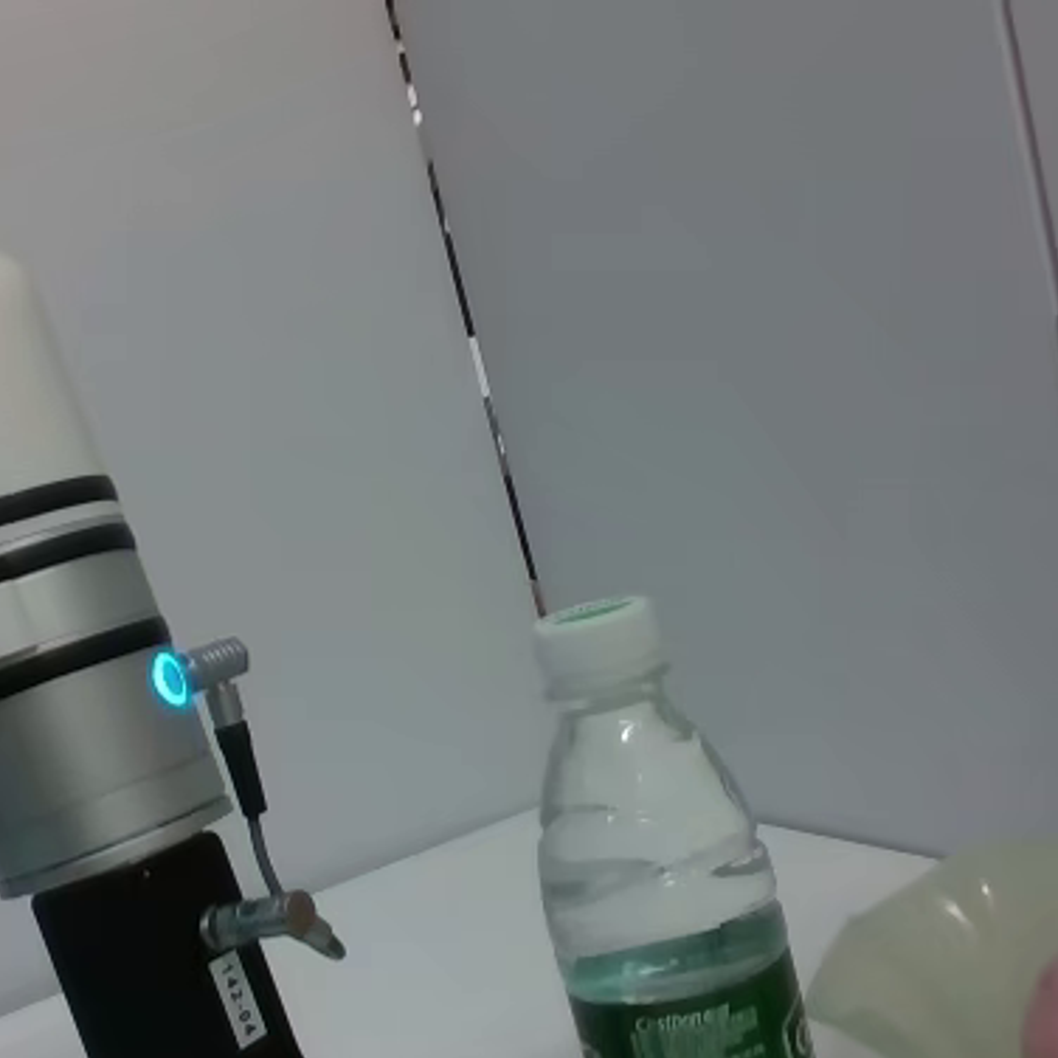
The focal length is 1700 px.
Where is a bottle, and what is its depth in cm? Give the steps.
Pixel: (657, 870)
Endpoints: (562, 971), (784, 919)
Size in pixels = sqrt((784 - 562)^2 + (971 - 919)^2) = 228 px
True size: about 5.8 cm
Distance from the camera = focal length * true size / size in pixels = 1700 * 5.8 / 228 = 43.2 cm
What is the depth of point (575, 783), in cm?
43.1
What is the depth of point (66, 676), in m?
0.358
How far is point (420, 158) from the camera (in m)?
0.902
